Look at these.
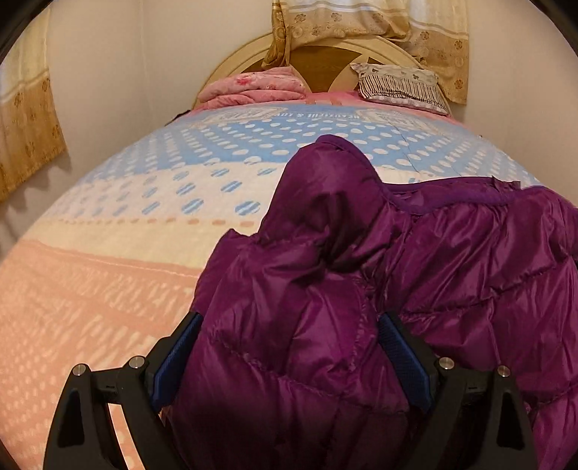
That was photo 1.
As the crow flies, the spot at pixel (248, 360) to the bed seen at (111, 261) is 0.22 m.
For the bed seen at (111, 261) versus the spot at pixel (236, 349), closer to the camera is the spot at pixel (236, 349).
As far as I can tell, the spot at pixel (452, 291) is 0.09 m from the camera.
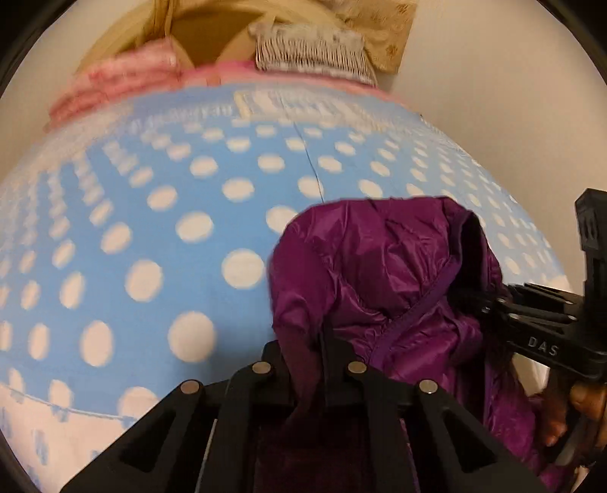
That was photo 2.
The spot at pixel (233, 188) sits 0.21 m from the camera.
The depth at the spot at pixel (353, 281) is 0.13 m.
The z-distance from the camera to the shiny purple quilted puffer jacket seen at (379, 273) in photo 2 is 0.12 m.
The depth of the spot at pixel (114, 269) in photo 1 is 0.19 m.
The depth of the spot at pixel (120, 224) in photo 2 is 0.16 m.
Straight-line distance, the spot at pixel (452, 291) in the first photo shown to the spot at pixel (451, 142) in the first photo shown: 0.65 m.
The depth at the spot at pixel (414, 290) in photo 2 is 0.12 m.
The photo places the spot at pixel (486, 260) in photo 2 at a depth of 0.13 m.
